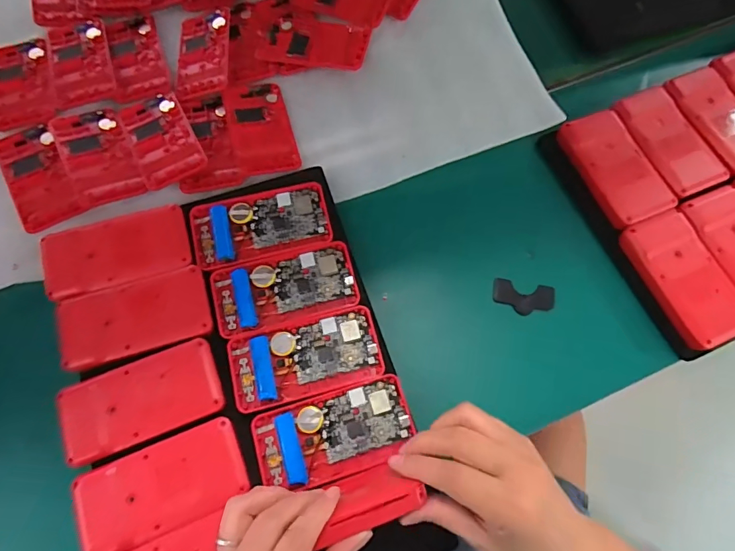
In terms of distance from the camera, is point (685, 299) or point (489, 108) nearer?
point (685, 299)

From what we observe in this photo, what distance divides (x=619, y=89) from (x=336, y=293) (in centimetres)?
39.7

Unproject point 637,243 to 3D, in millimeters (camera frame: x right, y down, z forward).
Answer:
(243, -29, 390)

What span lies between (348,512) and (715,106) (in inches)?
20.65

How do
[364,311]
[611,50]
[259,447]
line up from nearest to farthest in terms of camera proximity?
[259,447] < [364,311] < [611,50]

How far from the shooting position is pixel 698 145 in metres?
0.429

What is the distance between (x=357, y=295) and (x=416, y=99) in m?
0.223

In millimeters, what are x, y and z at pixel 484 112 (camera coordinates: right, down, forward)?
(116, -163, 432)

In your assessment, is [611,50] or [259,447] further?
[611,50]

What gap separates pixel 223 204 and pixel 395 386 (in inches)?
8.77

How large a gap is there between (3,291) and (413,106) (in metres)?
0.432

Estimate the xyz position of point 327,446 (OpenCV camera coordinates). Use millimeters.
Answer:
(-31, 133, 338)

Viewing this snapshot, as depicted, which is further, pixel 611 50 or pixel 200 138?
pixel 611 50

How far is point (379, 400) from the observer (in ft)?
1.147

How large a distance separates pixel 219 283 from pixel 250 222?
0.062 meters

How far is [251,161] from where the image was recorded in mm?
419

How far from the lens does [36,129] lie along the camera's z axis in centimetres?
43.4

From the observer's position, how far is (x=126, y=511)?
0.310 metres

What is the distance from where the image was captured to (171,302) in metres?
0.368

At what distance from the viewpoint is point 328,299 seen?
37.6 cm

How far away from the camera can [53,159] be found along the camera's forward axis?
42.0 centimetres

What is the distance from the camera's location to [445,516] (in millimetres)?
281

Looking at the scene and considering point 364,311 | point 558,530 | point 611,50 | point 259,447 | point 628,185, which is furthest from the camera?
point 611,50
